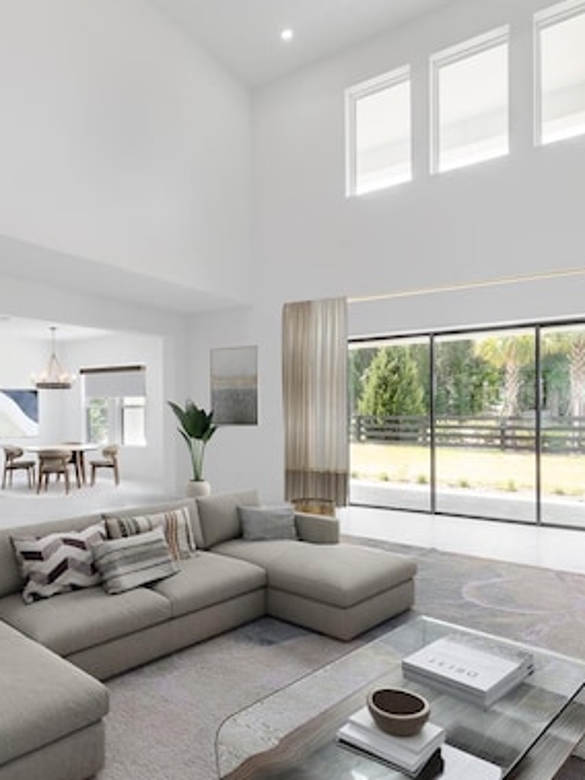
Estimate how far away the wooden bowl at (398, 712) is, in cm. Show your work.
Edges: (367, 711), (430, 711)
Real size ≈ 20.1 cm
Apparent size = 430 - 367 = 63 px
Focal length ≈ 550 px
Depth = focal length · real size / apparent size = 550 · 20.1 / 63 = 175.5 cm
